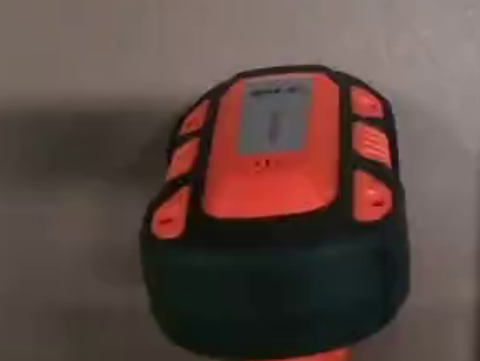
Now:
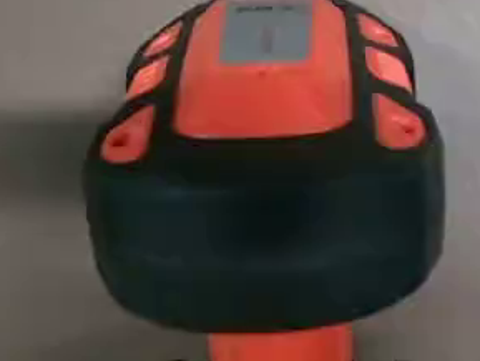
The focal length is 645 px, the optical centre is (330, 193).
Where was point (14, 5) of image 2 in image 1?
[61, 57]
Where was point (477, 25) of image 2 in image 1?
[459, 73]
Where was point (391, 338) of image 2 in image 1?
[386, 340]
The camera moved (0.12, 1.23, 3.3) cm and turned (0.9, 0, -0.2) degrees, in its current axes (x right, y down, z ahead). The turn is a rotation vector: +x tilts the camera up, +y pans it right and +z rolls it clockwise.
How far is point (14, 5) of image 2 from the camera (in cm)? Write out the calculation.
In image 1: (61, 57)
Lens distortion: small
With the camera's turn undone = (61, 57) rotated by (-0.9, 0, 0.2) degrees = (62, 67)
Disparity in y = 67 - 5 = 62 px
Pixels from centre = 67 - 193 = -126 px
Depth = (focal length * move down - pixels from centre * move ahead) / disparity = (645 * 1.23 - (-126) * 3.3) / 62 = (793.35 - (-415.8)) / 62 = 1209.15 / 62 = 19.5 cm
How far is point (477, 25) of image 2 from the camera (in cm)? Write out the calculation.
In image 1: (459, 73)
Lens distortion: small
With the camera's turn undone = (459, 73) rotated by (-0.9, 0, 0.2) degrees = (459, 84)
Disparity in y = 84 - 25 = 59 px
Pixels from centre = 84 - 193 = -109 px
Depth = (focal length * move down - pixels from centre * move ahead) / disparity = (645 * 1.23 - (-109) * 3.3) / 59 = (793.35 - (-359.7)) / 59 = 1153.05 / 59 = 19.5 cm
